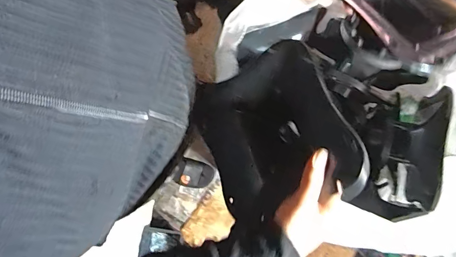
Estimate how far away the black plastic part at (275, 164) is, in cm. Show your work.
Opposite edges: (283, 41), (345, 195)
True size: about 20.9 cm
Size in the image = sqrt((345 - 283)^2 + (195 - 41)^2) = 166 px
Focal length: about 350 px
Depth = focal length * true size / size in the image = 350 * 20.9 / 166 = 44.1 cm
